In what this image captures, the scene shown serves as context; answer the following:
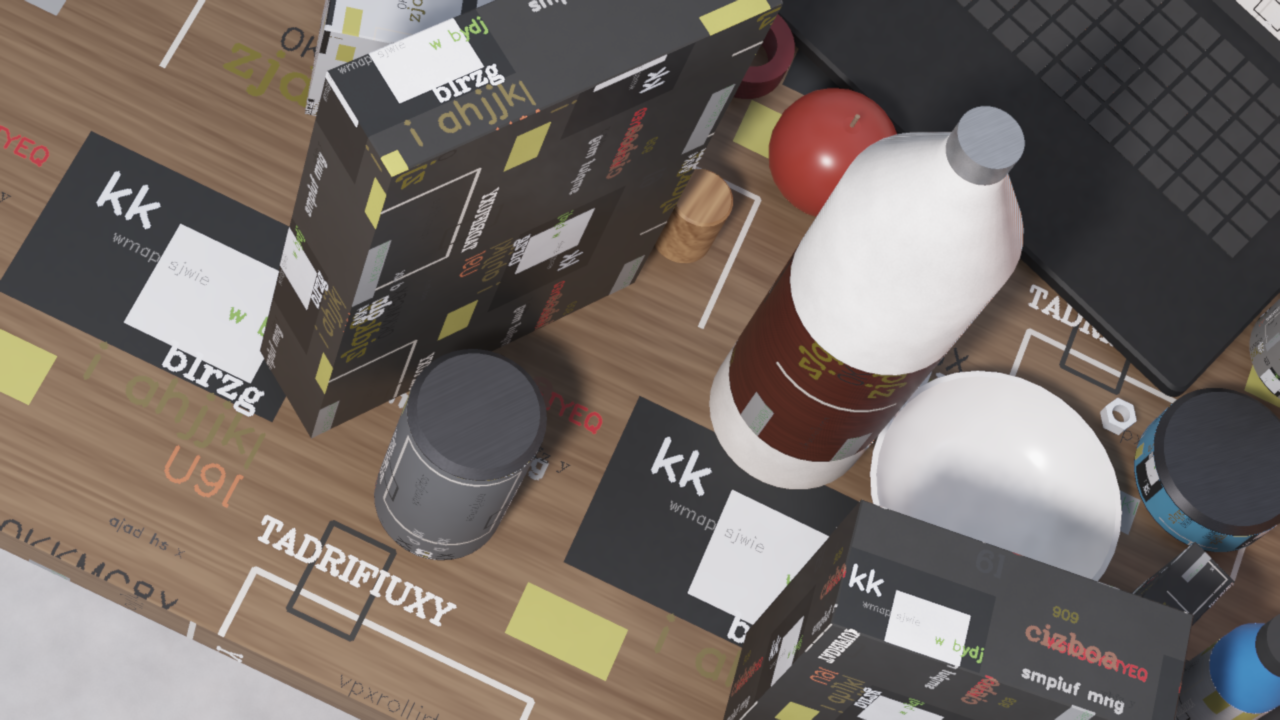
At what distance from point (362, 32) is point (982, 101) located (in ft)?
1.220

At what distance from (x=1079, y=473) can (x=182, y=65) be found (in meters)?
0.524

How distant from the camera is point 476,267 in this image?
1232 millimetres

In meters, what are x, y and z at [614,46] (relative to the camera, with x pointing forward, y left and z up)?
(1.115, 0.011, 0.133)

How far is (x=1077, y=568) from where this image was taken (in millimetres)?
1374

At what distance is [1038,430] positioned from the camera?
55.30 inches

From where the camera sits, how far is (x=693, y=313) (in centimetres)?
140.5

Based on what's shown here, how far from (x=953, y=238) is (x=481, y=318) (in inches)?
10.65

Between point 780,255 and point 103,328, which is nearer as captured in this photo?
point 103,328

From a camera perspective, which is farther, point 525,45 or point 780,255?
point 780,255

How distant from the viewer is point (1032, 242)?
1457mm

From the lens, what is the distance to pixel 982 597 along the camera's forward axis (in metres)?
1.158

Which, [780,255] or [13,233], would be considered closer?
[13,233]

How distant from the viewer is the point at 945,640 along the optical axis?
1145 mm

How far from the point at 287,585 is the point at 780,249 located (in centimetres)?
33.3

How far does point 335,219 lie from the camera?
1.151m

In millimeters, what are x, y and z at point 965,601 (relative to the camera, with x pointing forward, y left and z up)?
(1155, -143, -106)
